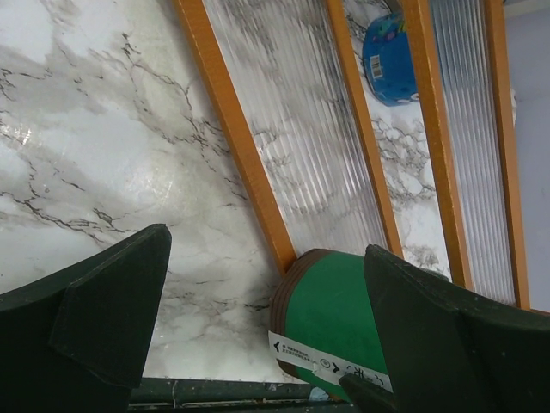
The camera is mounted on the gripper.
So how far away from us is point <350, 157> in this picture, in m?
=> 0.393 meters.
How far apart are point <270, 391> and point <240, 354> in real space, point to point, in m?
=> 0.069 meters.
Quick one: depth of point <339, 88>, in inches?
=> 14.8 inches.
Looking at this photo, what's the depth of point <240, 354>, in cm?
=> 30.2 centimeters.
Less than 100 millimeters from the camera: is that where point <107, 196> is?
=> No.
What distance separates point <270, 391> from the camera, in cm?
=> 33.7 centimeters.
